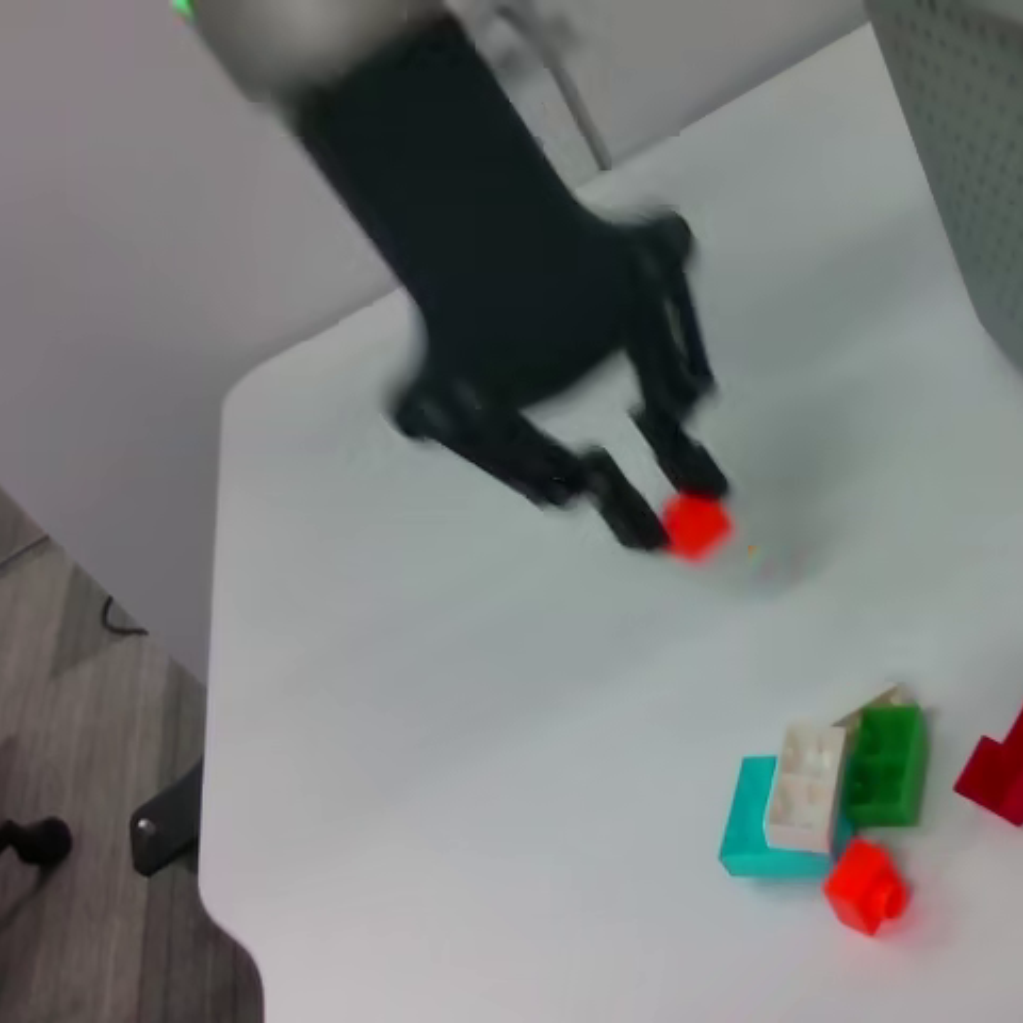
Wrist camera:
Prompt: If this photo were rotated a quarter turn clockwise, would the white block at (800, 810) end up below or above the bright red block at (1009, 776)?
Response: Above

Prompt: To fix the centring error on the white block at (800, 810), should the camera be rotated left or right?
Response: Right

